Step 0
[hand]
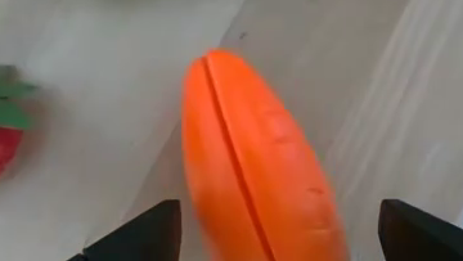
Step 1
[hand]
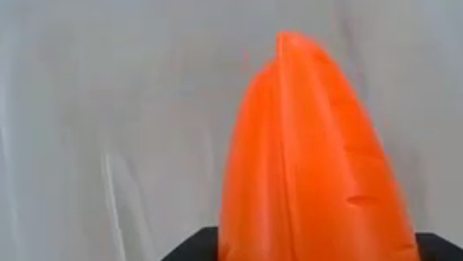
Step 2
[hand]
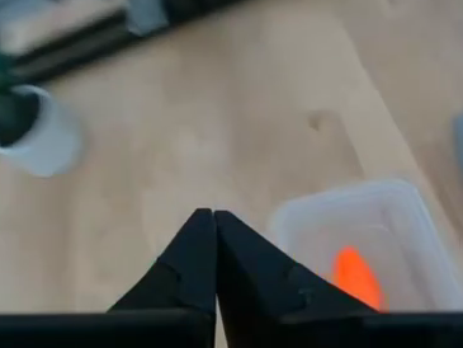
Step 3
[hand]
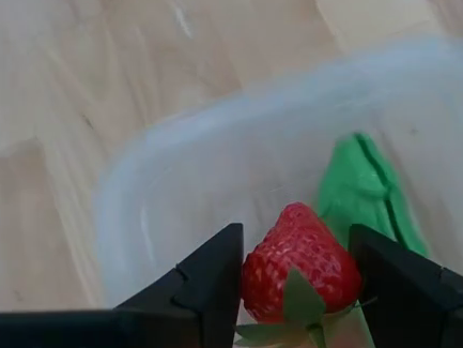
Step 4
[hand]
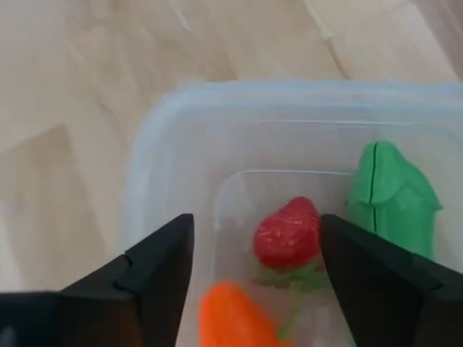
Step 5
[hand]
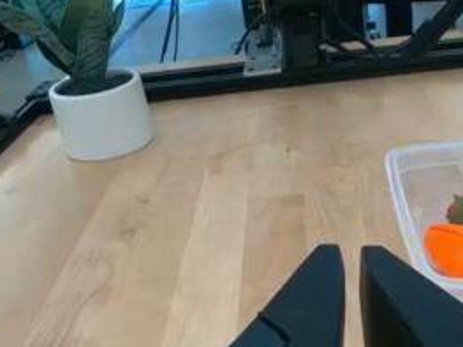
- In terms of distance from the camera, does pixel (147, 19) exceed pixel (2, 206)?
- Yep
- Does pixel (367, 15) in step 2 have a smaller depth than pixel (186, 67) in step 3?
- Nope
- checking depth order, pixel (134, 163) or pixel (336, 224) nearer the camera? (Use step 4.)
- Pixel (336, 224)
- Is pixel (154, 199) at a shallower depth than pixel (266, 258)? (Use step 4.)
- Nope
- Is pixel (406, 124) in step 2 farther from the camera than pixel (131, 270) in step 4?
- Yep
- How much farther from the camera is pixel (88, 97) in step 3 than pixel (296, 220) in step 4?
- 4.6 centimetres
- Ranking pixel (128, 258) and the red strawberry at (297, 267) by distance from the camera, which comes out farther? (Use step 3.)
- Pixel (128, 258)
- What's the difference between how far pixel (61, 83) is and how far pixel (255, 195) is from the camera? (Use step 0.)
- Approx. 3.2 centimetres
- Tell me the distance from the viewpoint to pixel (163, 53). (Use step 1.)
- Approx. 17.6 centimetres
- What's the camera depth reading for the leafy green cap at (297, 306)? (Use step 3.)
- Approx. 8.4 centimetres
